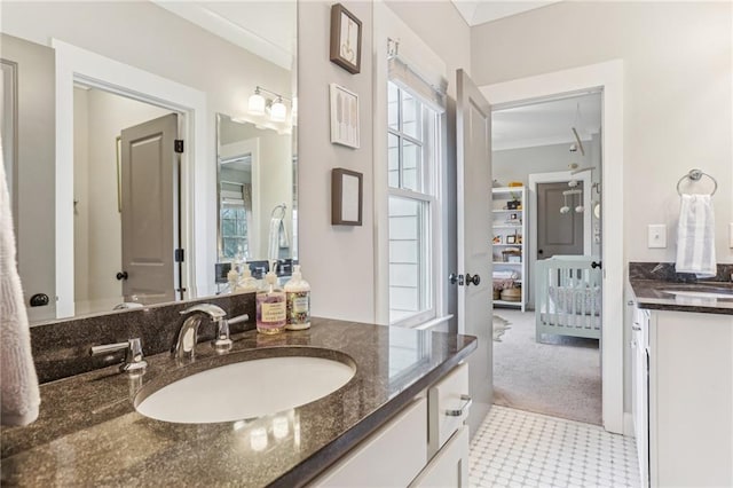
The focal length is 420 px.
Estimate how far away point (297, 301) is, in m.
1.17
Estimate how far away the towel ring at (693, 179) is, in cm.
217.1
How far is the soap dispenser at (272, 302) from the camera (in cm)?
112.8
